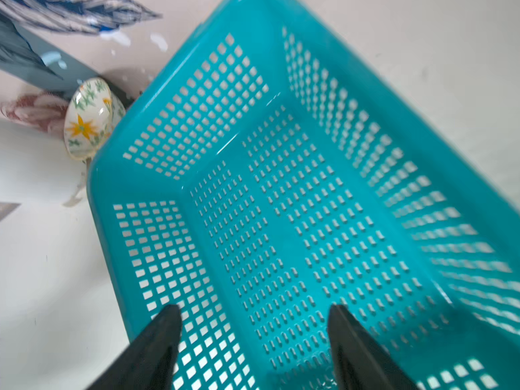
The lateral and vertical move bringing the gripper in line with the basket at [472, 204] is 4.6 in right and 1.1 in up.
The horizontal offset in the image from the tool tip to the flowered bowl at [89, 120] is 10.0 in left.
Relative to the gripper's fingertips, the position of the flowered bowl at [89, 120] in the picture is higher.
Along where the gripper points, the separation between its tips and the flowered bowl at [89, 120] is 11.6 in.
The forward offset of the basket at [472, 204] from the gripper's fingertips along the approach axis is 1.6 in.
